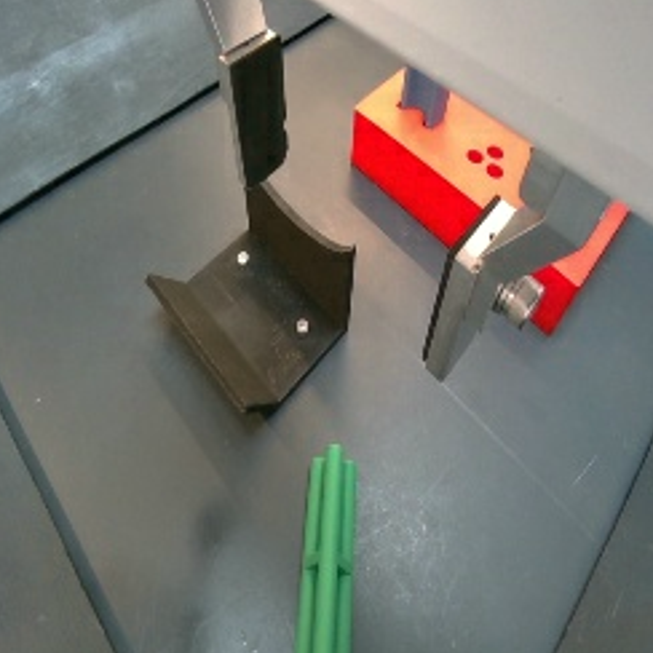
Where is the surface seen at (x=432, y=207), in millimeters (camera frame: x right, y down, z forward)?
(96, -82, 381)

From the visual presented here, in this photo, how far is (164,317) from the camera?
347 mm

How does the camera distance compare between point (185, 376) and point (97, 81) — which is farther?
point (97, 81)

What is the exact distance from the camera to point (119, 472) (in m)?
0.29

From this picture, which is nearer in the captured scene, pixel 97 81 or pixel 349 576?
pixel 349 576

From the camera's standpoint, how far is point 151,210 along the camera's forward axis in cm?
40.1

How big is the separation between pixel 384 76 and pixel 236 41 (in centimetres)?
39.0

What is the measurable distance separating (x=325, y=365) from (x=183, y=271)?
14.4 centimetres

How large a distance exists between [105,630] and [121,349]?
0.15m

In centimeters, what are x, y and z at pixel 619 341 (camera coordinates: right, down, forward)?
(24.6, 0.9, 34.8)

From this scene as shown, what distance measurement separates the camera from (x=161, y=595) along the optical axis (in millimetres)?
257

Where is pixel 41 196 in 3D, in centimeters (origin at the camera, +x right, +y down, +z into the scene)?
(-28.1, -9.6, 40.6)

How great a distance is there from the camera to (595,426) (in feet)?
1.03

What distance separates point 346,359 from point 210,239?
0.513ft

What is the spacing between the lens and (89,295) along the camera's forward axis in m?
0.35

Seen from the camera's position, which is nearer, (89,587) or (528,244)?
(528,244)

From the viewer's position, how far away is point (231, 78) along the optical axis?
164 millimetres

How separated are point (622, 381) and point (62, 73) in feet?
1.80

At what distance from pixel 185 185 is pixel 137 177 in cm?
5.1

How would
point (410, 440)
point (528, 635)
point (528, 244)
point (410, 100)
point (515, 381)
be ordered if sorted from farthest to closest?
point (410, 100), point (515, 381), point (410, 440), point (528, 635), point (528, 244)

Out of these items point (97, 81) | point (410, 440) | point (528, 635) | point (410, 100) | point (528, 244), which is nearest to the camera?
point (528, 244)

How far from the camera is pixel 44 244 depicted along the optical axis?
0.38 m

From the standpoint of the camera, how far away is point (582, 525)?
281 millimetres
